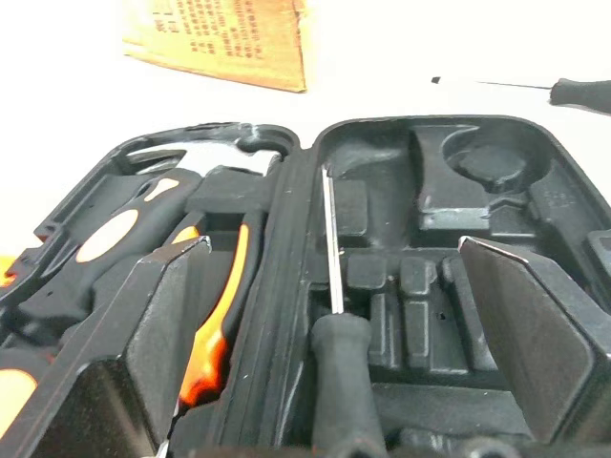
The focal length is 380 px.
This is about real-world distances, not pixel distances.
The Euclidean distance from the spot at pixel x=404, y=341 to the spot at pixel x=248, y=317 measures 0.063m.
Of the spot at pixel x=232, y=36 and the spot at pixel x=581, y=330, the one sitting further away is the spot at pixel x=232, y=36.
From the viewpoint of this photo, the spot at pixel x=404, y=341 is 0.152m away.
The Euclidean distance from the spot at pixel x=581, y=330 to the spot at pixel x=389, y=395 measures 0.098m.
